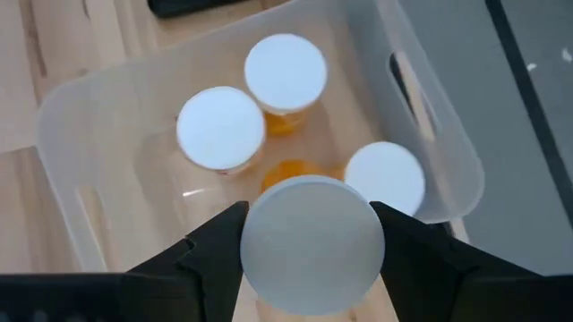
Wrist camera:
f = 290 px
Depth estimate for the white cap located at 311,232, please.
It's 8.5 centimeters away.

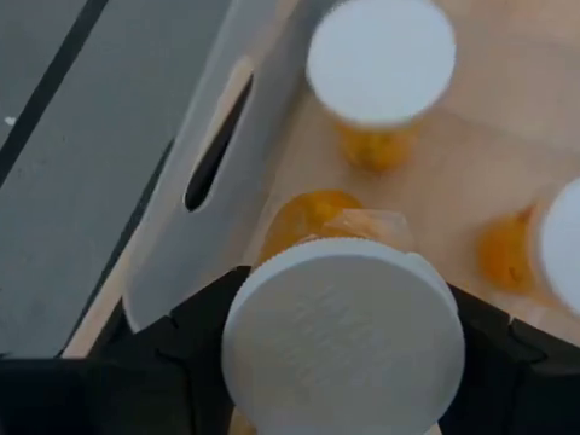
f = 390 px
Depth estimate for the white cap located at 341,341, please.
It's 6.7 centimeters away.

